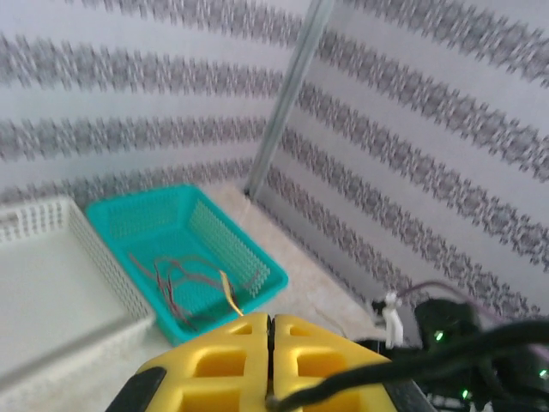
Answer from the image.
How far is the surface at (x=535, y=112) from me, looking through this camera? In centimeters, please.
58.6
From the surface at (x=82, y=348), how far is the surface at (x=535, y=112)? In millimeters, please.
862
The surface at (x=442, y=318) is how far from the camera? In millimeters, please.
397
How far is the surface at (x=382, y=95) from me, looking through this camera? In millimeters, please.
767
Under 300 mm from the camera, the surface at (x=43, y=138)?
no
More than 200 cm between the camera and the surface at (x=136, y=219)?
no
